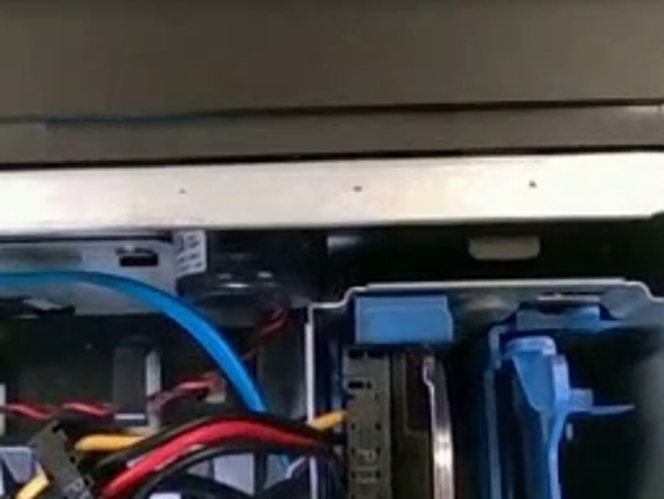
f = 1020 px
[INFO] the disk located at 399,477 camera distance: 17.6 cm
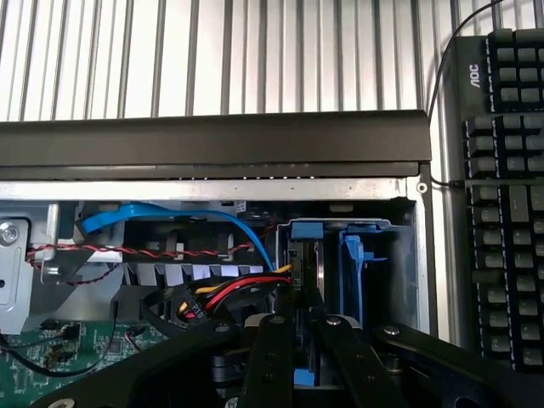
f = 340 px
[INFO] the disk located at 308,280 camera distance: 17.4 cm
